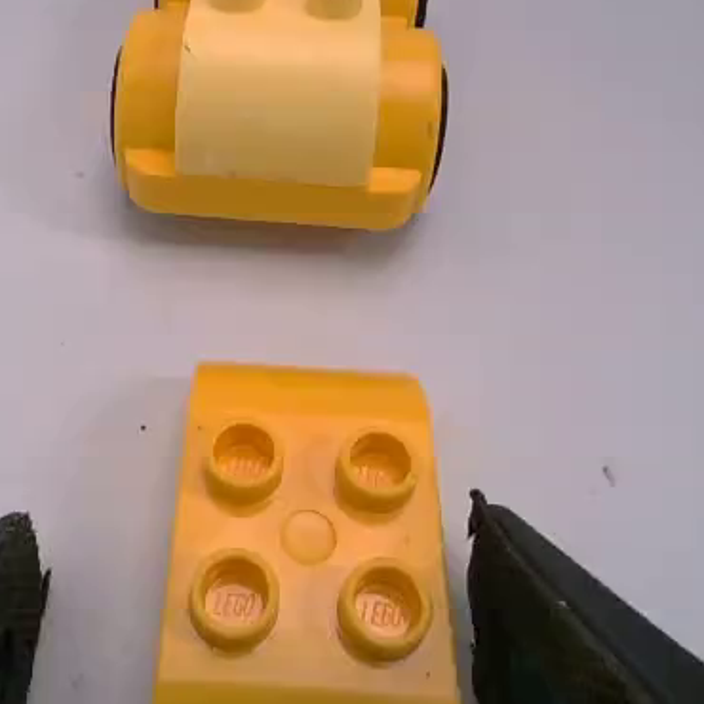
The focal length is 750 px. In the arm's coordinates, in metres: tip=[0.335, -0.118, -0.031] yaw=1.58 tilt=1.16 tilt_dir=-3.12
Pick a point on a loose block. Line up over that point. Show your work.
Loose block: pixel (309, 638)
Where the gripper would land: (256, 550)
Error right in the image ≈ 0.006 m
Error up in the image ≈ -0.013 m
Image right, in the arm's axes = (cos(yaw), sin(yaw)) = (cos(1.58), sin(1.58)) = (-0.009, 1.000)
Image up, in the arm's axes = (-sin(yaw), cos(yaw)) = (-1.000, -0.009)
Move = error right × image right + error up × image up = 0.006 × (-0.009, 1.000) + (-0.013) × (-1.000, -0.009) = (0.013, 0.006) m
Target = tip + move = (0.335, -0.118) + (0.013, 0.006) = (0.348, -0.112) m
Distance to move = √(0.013² + 0.006²) = 0.014 m
Lined up to begin with (within 0.02 m)? 0.014 < 0.02, so yes
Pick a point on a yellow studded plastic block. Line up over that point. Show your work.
Yellow studded plastic block: pixel (309, 537)
Where the gripper would land: (256, 550)
Error right in the image ≈ 0.006 m
Error up in the image ≈ -0.002 m
Image right, in the arm's axes = (cos(yaw), sin(yaw)) = (cos(1.58), sin(1.58)) = (-0.009, 1.000)
Image up, in the arm's axes = (-sin(yaw), cos(yaw)) = (-1.000, -0.009)
Move = error right × image right + error up × image up = 0.006 × (-0.009, 1.000) + (-0.002) × (-1.000, -0.009) = (0.002, 0.006) m
Target = tip + move = (0.335, -0.118) + (0.002, 0.006) = (0.337, -0.112) m
Distance to move = √(0.002² + 0.006²) = 0.006 m
Lined up to begin with (within 0.02 m)? 0.006 < 0.02, so yes
